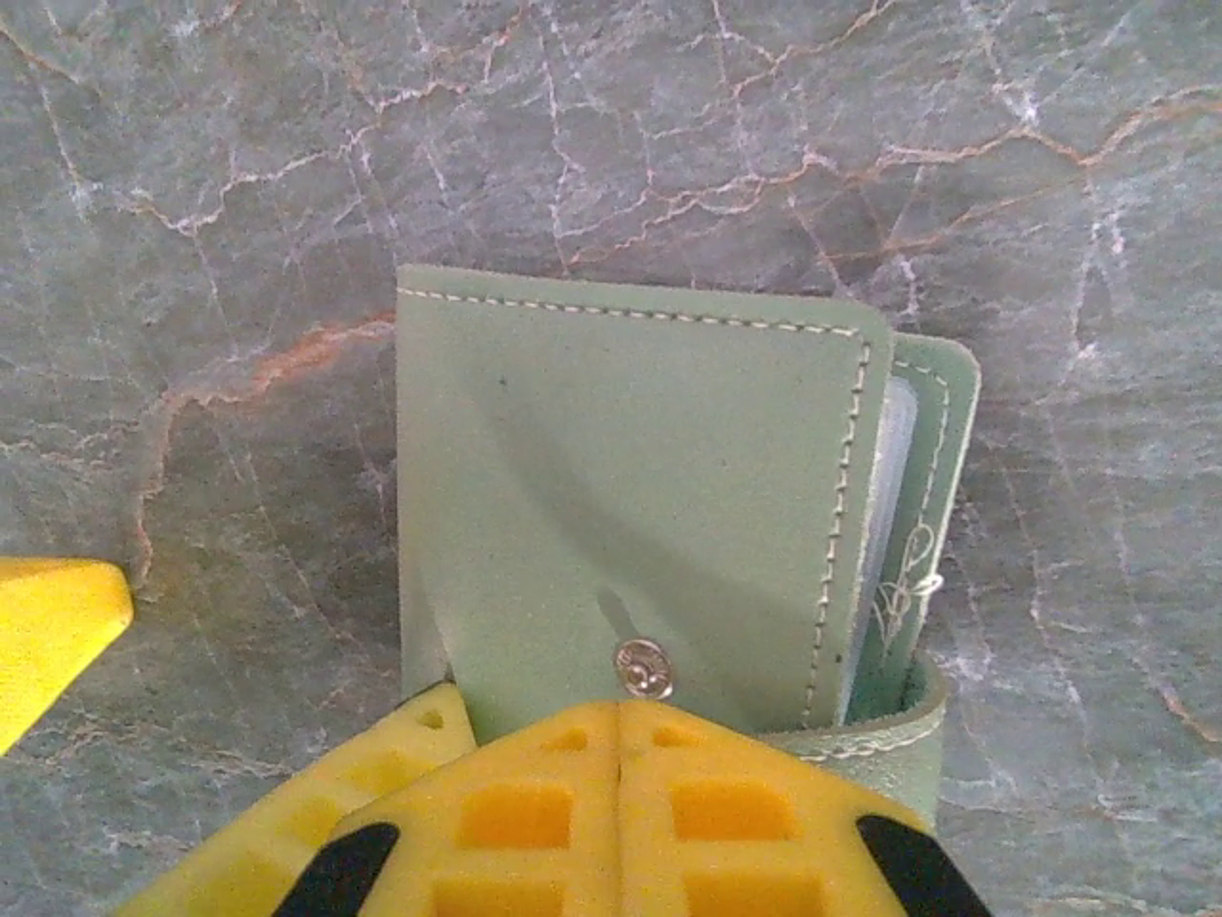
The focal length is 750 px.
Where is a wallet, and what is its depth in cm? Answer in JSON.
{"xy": [676, 495], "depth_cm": 9.3}
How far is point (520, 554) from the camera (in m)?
0.10
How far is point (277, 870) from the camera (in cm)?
8.1
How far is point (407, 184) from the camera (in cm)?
11.8
